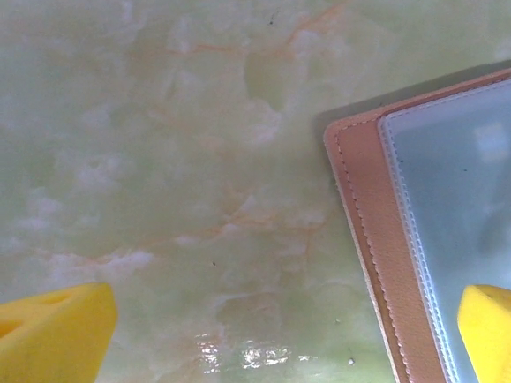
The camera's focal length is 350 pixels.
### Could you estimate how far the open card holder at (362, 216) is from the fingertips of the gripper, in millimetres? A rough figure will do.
31

